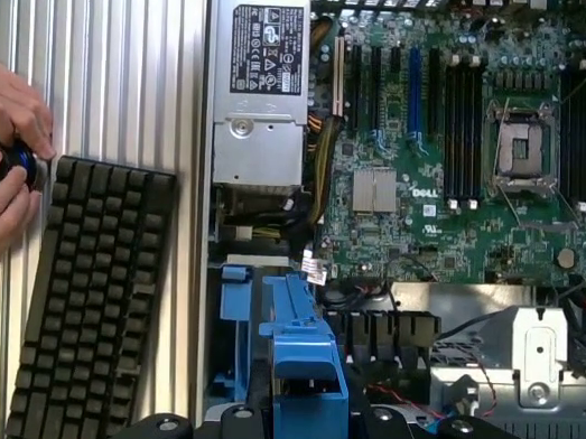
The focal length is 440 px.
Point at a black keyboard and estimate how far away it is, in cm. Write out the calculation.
Location: (94, 299)
Edge pixels: (30, 312), (146, 334)
Span in pixels = √((146 − 30)² + (334 − 312)²) = 118 px
Physical span ≈ 12.0 cm
Depth = focal length × physical span ÷ span in pixels = 440 × 12.0 ÷ 118 = 44.7 cm
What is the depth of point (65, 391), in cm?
44.7
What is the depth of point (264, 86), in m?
0.315
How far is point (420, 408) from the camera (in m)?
0.379
